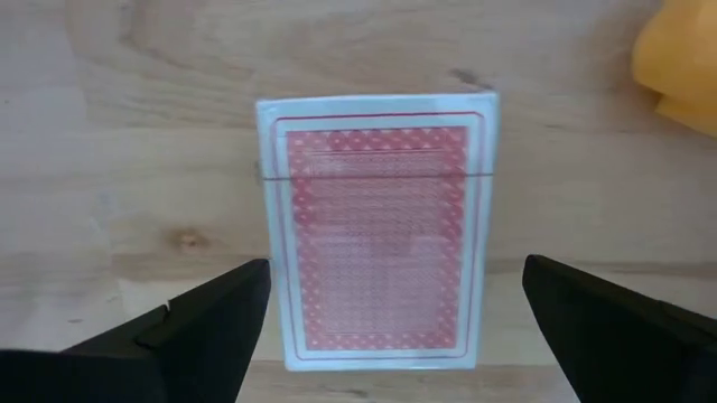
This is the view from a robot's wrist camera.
(1) Which has more distance from the camera: the spot at pixel (191, 386) or the desk at (134, 134)? Answer in JSON.
Solution: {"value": "desk at (134, 134)"}
(2) What depth does the camera see the flat pink-backed card pack at (379, 230) at? In cm, please. Answer in JSON.
Solution: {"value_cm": 12.1}
(3) Need depth of the spot at pixel (365, 86) from the camera. In cm, please. Answer in JSON.
Solution: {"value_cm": 11.7}
(4) Not the pixel distance, the real one: how far is the desk at (134, 134) from the flat pink-backed card pack at (379, 230)? In cm, please. Answer in JSON.
Solution: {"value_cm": 9.1}
(5) Determine the distance from the spot at pixel (66, 286) to the spot at pixel (152, 255). In cm, please. Answer in JSON.
Solution: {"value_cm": 4.2}
(6) how much deeper in the frame is the spot at pixel (66, 286) than the spot at pixel (54, 92)
In cm, please. Answer in JSON.
Solution: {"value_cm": 2.5}
(7) How far away from the viewer does the spot at pixel (524, 147) sit? In cm, please. Answer in JSON.
Solution: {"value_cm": 12.1}
